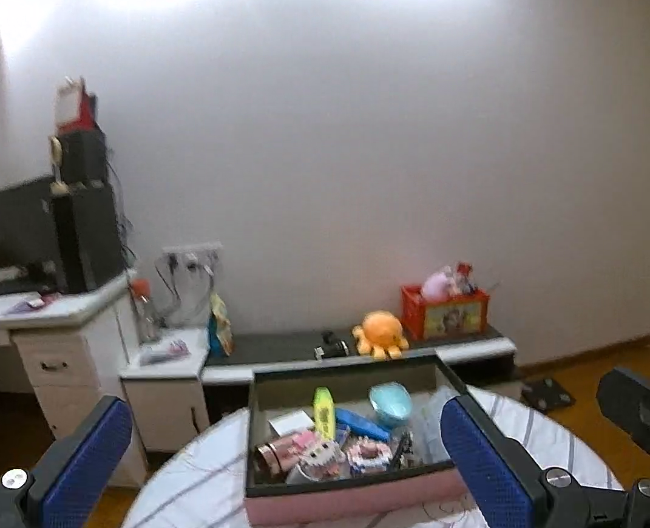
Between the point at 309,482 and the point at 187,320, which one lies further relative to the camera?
the point at 187,320

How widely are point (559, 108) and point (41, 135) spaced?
2.446 meters

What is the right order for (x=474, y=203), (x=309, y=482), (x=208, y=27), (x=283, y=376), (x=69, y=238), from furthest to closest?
(x=474, y=203) > (x=208, y=27) > (x=69, y=238) > (x=283, y=376) > (x=309, y=482)

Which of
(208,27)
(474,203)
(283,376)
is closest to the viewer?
(283,376)

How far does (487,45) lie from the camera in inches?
54.78

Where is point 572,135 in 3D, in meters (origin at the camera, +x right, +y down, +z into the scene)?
(1.278, -0.668, 1.524)

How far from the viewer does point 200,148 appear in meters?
1.357

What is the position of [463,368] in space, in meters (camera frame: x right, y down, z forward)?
(0.518, 0.370, 1.271)

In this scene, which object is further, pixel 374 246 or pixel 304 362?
pixel 374 246

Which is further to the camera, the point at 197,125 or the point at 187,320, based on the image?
the point at 187,320

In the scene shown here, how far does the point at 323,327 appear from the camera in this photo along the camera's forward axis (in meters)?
1.562

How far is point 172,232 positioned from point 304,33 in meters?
0.977

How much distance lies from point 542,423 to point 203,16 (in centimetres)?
167.8

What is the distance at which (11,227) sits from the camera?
1.145 metres

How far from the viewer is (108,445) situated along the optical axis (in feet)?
0.278

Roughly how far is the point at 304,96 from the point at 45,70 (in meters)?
1.201

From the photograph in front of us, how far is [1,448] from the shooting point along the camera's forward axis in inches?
43.23

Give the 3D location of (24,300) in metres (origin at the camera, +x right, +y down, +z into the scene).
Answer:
(-1.099, 0.117, 1.047)

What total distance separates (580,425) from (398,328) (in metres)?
1.012

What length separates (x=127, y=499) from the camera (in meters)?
1.020

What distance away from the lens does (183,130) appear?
4.372 ft

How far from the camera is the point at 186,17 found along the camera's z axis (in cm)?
122.8

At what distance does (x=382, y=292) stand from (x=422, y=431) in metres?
1.206
